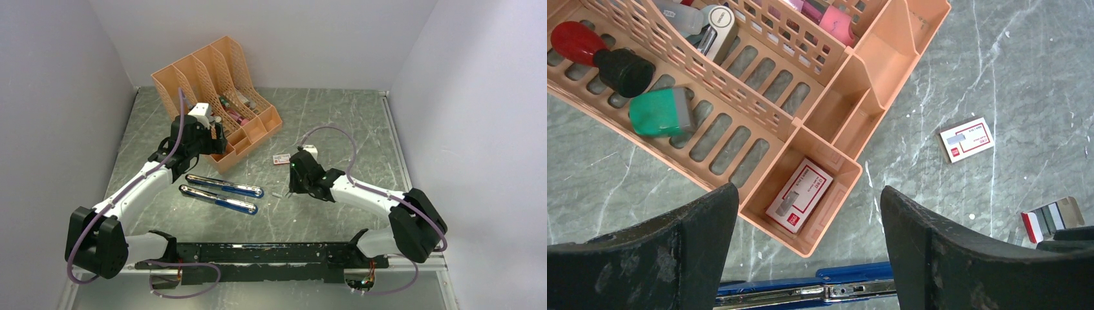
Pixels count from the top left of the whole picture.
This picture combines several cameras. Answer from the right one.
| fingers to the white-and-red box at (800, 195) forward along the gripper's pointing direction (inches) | 2.7 |
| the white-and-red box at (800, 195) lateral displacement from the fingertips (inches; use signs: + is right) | -0.6 |
